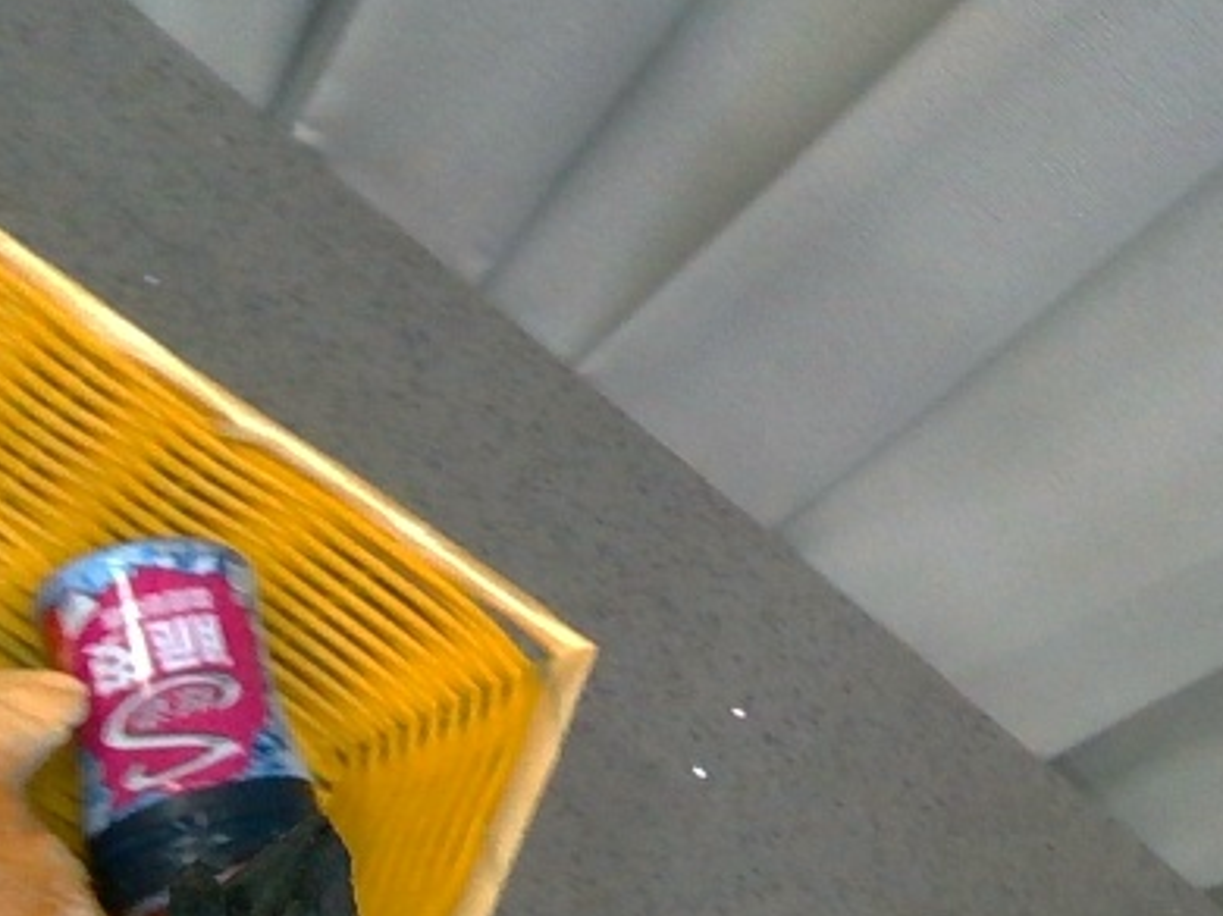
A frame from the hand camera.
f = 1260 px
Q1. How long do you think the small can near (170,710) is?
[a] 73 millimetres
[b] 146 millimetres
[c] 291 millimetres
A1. a

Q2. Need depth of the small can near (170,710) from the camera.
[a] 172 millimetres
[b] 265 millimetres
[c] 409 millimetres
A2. b

